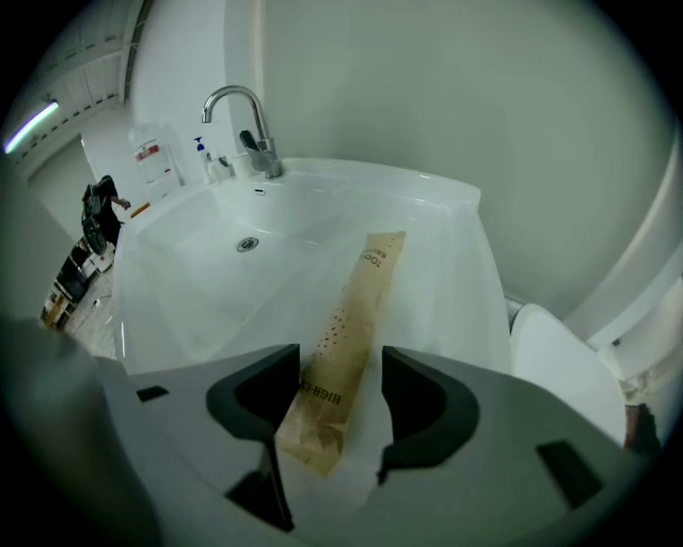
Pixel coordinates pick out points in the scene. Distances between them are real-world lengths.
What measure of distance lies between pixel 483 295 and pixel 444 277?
0.043 meters

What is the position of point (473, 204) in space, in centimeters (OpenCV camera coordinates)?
(25.5, -12.9, 25.1)

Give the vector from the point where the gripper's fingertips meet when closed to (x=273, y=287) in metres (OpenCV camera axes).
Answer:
(-0.130, -0.019, 0.203)

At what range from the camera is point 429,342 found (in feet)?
0.345

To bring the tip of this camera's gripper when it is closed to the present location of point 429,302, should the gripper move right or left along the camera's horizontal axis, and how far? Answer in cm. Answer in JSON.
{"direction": "right", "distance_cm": 8.4}

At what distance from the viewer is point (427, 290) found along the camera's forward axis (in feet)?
0.465

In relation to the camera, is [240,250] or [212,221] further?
[212,221]

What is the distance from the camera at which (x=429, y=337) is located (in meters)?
0.108

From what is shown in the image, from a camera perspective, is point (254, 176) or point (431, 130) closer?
point (431, 130)

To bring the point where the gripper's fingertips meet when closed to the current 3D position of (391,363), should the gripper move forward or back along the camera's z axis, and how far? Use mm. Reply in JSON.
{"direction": "back", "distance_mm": 29}

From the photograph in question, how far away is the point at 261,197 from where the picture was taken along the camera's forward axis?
0.398m

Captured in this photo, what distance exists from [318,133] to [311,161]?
0.664ft

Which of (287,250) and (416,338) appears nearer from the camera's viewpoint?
(416,338)

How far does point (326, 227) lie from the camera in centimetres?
34.8

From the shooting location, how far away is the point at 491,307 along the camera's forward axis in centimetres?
11.1

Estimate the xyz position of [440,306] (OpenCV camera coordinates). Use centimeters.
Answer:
(8.6, 3.1, 12.7)

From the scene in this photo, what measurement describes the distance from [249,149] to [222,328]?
0.391m

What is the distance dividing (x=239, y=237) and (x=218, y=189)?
0.237 metres

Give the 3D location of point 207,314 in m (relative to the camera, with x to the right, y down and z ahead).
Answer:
(-0.274, 0.089, 0.268)

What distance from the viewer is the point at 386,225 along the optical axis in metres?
0.248

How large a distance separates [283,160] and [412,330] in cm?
51.3

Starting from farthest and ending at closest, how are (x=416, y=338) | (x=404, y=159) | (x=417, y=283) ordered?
(x=404, y=159) → (x=417, y=283) → (x=416, y=338)

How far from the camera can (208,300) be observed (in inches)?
11.53

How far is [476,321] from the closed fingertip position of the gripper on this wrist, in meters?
0.119

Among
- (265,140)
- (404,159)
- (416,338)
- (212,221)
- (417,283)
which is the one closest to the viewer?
(416,338)

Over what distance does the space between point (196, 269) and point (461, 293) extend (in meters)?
0.562

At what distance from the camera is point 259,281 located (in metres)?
0.326
